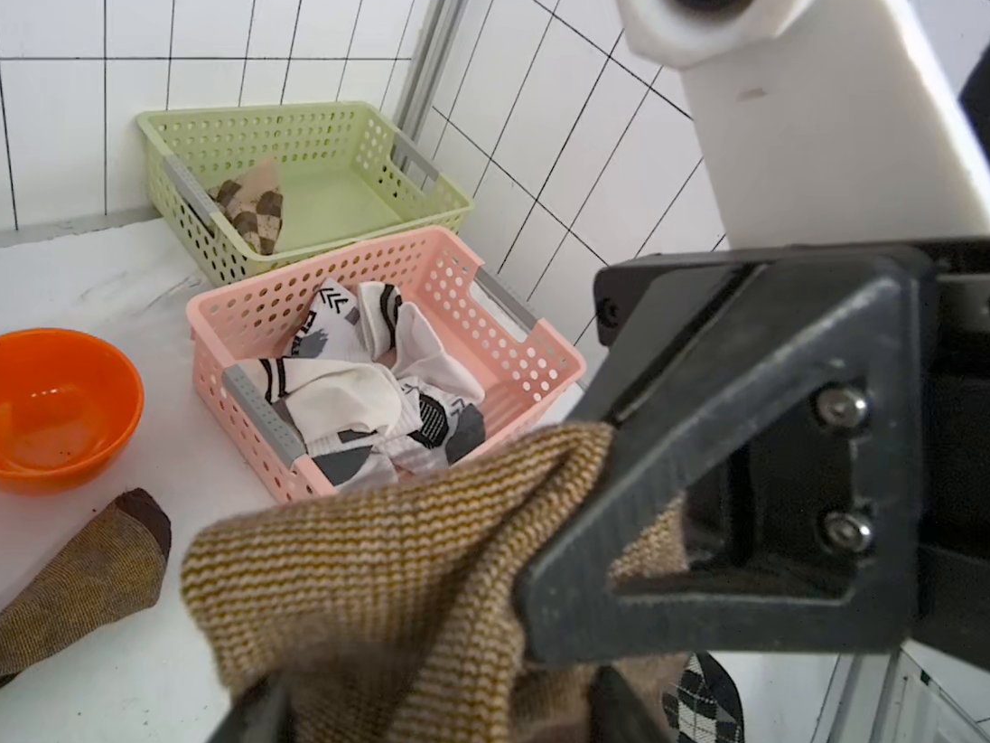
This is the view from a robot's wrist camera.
**Sideways adjustment for the pink basket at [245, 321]? I need it in inches. Roughly is fine. Answer in a sentence.**
The horizontal offset in the image from the tool tip to the pink basket is 5 inches left.

**Tell me whether the jaws would still fall short of the pink basket once pushed 40 inches along their axis. Answer yes or no.**
no

